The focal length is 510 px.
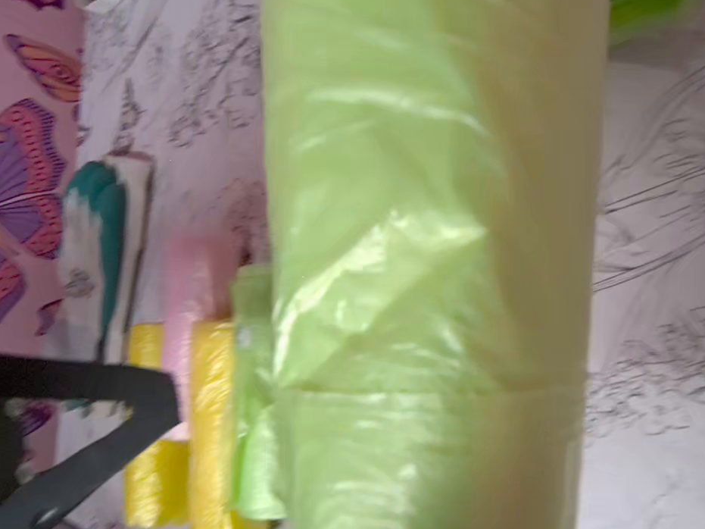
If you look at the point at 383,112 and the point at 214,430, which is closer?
the point at 383,112

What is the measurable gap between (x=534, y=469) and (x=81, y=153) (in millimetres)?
724

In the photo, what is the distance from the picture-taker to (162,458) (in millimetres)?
387

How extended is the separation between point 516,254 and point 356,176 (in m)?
0.02

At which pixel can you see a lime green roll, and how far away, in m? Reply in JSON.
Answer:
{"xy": [429, 256], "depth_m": 0.060}

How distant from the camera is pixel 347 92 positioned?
0.215ft

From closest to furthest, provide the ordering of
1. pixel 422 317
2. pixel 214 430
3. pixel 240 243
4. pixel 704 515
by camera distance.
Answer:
pixel 422 317 < pixel 704 515 < pixel 214 430 < pixel 240 243

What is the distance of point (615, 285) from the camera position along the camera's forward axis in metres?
0.20

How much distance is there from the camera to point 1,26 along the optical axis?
0.72m

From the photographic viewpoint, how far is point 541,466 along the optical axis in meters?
0.06

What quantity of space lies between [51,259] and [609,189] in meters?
0.72

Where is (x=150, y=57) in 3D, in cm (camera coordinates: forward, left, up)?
(56.4, 19.3, 18.8)

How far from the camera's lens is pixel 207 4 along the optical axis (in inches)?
19.26

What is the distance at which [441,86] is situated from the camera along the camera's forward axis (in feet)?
0.20

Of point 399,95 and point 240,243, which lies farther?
point 240,243

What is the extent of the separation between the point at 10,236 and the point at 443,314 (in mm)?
775

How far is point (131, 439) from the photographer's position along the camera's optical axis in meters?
0.17

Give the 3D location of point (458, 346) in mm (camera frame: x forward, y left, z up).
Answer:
(58, -13, -9)
